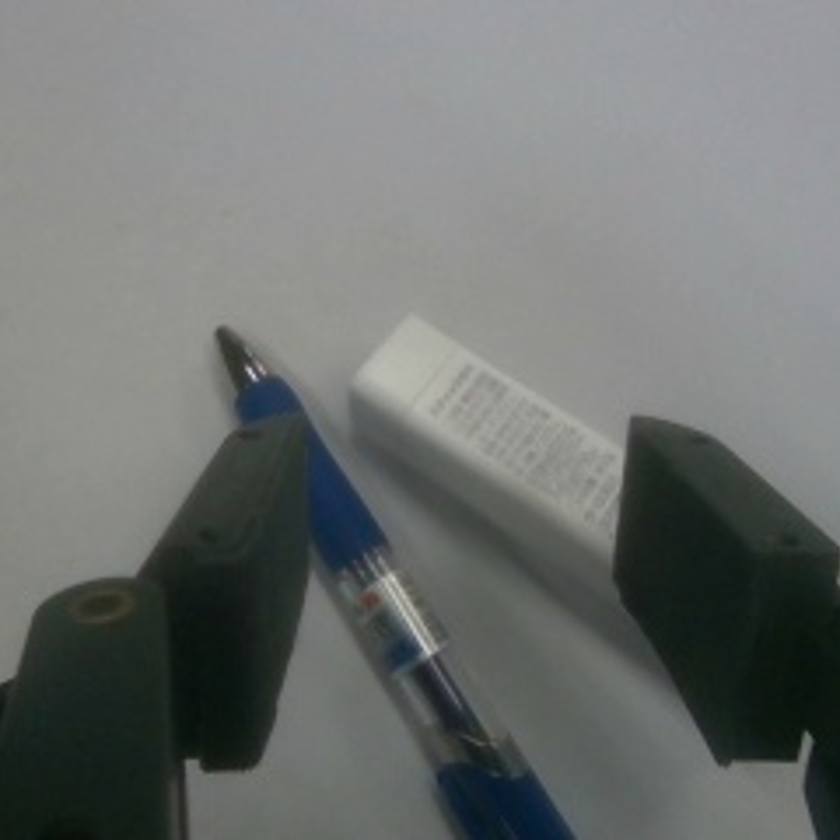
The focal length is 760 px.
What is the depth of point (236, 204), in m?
0.172
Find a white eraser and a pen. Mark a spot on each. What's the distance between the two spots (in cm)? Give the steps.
White eraser: at (446, 411), depth ≈ 13.1 cm
Pen: at (495, 796), depth ≈ 11.6 cm
Difference in the image plane ≈ 6.0 cm
Depth difference = 13.1 - 11.6 = 1.5 cm
Straight-line distance = sqrt(difference in the image plane^2 + depth difference^2) = sqrt(6.0^2 + 1.5^2) = 6.2 cm
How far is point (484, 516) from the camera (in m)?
0.145
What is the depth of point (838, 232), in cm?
17.9
